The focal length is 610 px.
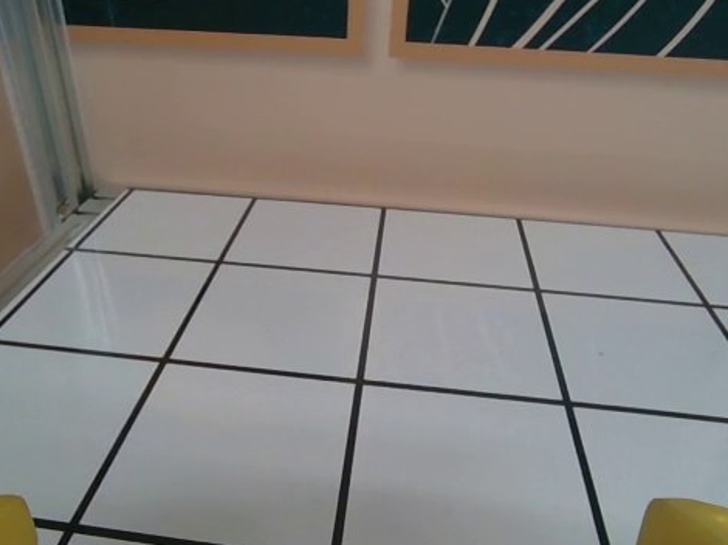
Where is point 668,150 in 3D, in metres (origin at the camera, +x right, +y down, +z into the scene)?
(0.225, -0.090, 0.470)

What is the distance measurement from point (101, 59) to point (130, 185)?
0.336ft

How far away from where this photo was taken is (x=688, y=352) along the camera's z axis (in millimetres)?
335

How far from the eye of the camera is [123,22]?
1.507ft

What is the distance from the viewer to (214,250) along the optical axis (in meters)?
0.404

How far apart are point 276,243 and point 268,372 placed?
135mm

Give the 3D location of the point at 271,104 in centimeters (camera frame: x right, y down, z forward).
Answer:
(-7.2, -13.0, 47.8)

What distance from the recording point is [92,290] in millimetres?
357

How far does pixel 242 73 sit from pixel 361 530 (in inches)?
14.15

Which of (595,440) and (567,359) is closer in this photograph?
(595,440)

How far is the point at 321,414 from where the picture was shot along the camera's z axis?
0.916ft

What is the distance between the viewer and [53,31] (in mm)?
454

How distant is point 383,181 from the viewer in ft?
1.636

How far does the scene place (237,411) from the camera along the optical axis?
0.912 feet

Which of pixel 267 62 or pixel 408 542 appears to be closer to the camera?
pixel 408 542

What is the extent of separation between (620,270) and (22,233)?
0.429 m

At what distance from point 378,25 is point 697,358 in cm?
29.9

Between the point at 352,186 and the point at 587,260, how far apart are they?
0.190 m

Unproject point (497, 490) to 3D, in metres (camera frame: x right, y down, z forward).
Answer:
(0.055, 0.089, 0.248)

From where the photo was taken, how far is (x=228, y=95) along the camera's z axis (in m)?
0.478

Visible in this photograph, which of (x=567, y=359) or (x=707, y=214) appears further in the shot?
(x=707, y=214)

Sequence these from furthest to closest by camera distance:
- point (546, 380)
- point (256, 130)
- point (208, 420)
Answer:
point (256, 130), point (546, 380), point (208, 420)

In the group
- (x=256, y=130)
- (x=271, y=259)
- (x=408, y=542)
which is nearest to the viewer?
(x=408, y=542)
